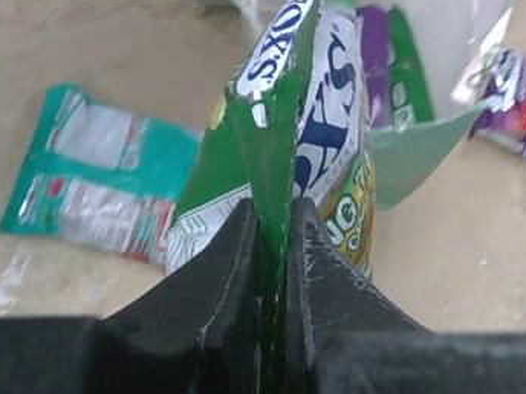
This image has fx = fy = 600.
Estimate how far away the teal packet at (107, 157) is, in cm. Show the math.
Real size ≈ 11.9 cm
Edges: (81, 244), (122, 110)
Apparent size = √((122 − 81)² + (244 − 110)²) = 140 px
Distance = focal length × real size / apparent size = 600 × 11.9 / 140 = 51.0 cm
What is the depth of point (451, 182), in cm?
60.6
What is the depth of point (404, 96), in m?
0.505
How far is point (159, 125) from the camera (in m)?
0.524
